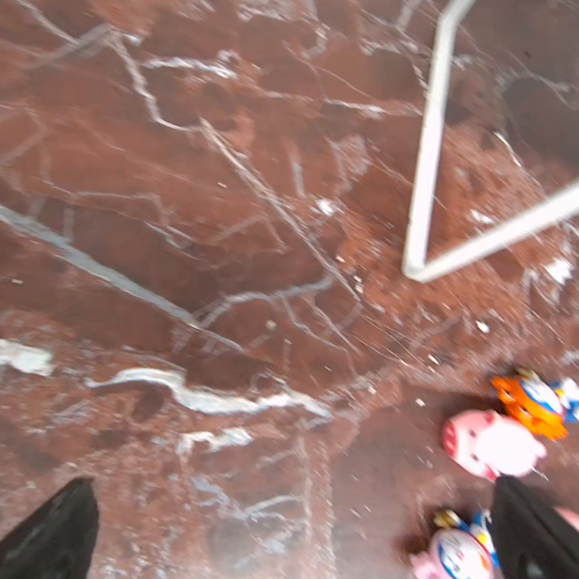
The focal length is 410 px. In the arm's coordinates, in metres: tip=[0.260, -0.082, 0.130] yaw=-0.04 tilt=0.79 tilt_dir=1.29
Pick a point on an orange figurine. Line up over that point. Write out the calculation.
Orange figurine: pixel (530, 402)
Where the gripper would land: (232, 449)
Offset right in the image ≈ 0.164 m
Offset up in the image ≈ 0.021 m
Image right, in the arm's axes = (cos(yaw), sin(yaw)) = (cos(-0.04), sin(-0.04)) = (0.999, -0.040)
Image up, in the arm's axes = (-sin(yaw), cos(yaw)) = (0.040, 0.999)
Move = offset right × image right + offset up × image up = 0.164 × (0.999, -0.040) + 0.021 × (0.040, 0.999) = (0.165, 0.014) m
New position = tip + move = (0.260, -0.082) + (0.165, 0.014) = (0.425, -0.068) m
Length of the move = √(0.165² + 0.014²) = 0.166 m
Lined up before the move (within 0.02 m)? 0.166 ≥ 0.02, so no
